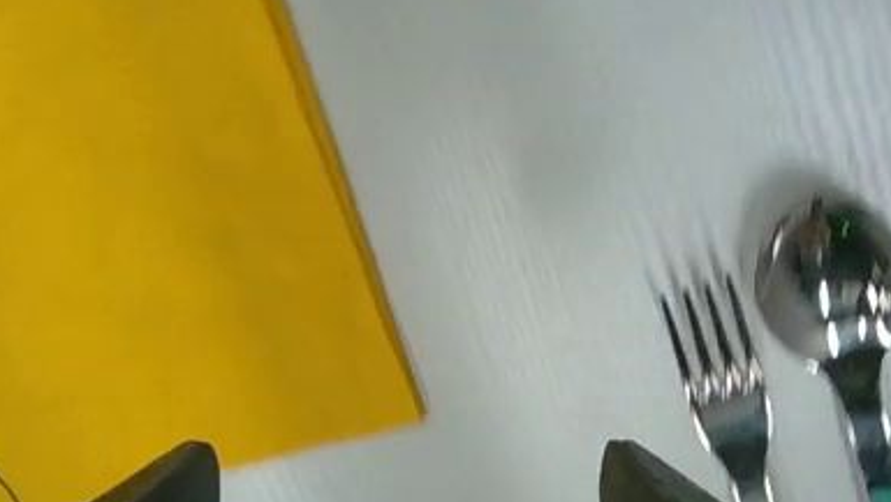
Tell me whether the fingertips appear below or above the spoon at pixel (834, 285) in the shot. below
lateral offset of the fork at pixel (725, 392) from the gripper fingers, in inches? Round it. 4 inches right
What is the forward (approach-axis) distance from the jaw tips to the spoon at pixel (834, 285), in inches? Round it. roughly 4 inches
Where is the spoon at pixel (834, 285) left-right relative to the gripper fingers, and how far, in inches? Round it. 5 inches right
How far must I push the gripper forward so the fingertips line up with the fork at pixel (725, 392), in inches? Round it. roughly 3 inches
